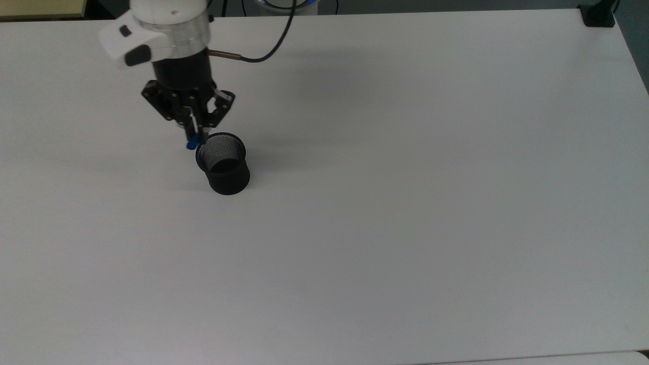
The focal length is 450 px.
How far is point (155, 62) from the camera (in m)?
0.57
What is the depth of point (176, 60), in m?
0.57
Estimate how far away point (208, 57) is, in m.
0.60
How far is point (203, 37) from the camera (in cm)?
55.8
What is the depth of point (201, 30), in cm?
54.7
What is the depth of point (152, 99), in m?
0.65
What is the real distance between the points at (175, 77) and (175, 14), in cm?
9.2
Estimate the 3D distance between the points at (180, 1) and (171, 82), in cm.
11.7
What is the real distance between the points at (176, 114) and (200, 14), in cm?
18.5
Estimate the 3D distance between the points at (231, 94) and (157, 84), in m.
0.10
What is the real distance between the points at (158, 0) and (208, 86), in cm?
14.4
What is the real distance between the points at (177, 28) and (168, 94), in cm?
14.0
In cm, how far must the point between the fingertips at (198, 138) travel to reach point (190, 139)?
1.5
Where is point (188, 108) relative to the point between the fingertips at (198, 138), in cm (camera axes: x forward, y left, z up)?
-3.6, 0.5, 4.1
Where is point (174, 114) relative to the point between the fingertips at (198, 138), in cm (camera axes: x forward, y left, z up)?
-4.4, 2.4, 3.1
